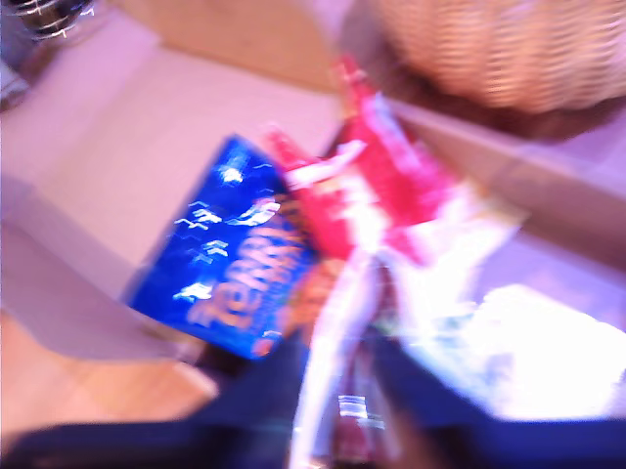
In this picture, how far from the camera is pixel (90, 209)? Answer in a sentence.

Pixel (90, 209) sits about 0.32 m away.

Please tell me the depth of pixel (228, 330) as seen from the camera. Answer in a sentence.

I'd say 0.24 m.

Which of pixel (517, 121) and pixel (575, 179) is at the greater distance from the camera? Answer in a sentence.

I'd go with pixel (517, 121).

I'd like to know the distance between pixel (517, 121) and pixel (228, 330). Tell me briefly.

About 0.26 m apart.

i need the depth for pixel (44, 418)
Answer in a sentence.

It's about 0.31 m away.

Let me know the depth of pixel (303, 100). Tell me briefly.

About 0.31 m from the camera.

Depth of pixel (478, 22) from the viewer? Answer in a sentence.

That's 0.26 m.

Kindly provide the distance between pixel (90, 209) and pixel (478, 22). Answer in a sentence.

I get 0.29 m.

